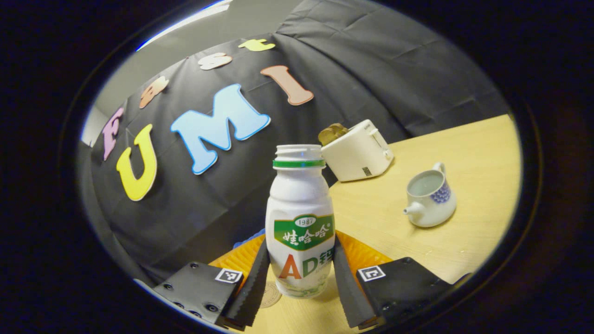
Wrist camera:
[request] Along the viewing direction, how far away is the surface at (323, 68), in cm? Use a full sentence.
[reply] From where the picture was taken, the surface at (323, 68) is about 69.5 centimetres away.
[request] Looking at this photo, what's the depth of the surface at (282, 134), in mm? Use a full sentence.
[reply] The surface at (282, 134) is at a depth of 615 millimetres.
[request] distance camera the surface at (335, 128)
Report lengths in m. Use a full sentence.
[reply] Seen from the camera, the surface at (335, 128) lies at a depth of 0.513 metres.
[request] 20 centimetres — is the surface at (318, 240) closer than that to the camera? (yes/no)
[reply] Yes.
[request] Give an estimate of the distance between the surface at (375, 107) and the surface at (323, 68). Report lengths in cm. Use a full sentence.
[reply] distance from the surface at (375, 107) to the surface at (323, 68) is roughly 41.4 centimetres
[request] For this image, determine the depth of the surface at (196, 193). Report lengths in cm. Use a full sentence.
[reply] The surface at (196, 193) appears at a camera distance of 48.8 centimetres.
